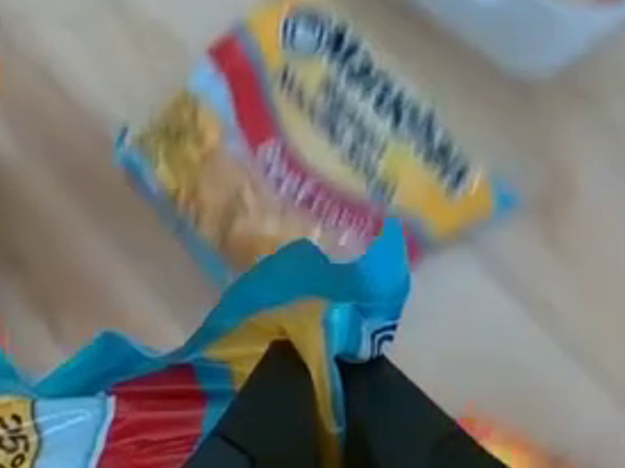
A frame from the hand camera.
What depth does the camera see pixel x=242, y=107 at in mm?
291
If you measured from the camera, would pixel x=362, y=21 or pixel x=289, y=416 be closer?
pixel x=289, y=416
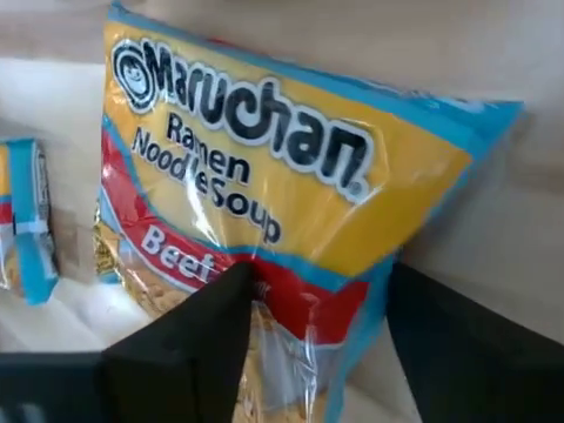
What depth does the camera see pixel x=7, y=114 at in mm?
256
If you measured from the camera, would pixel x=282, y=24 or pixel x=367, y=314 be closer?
pixel x=367, y=314
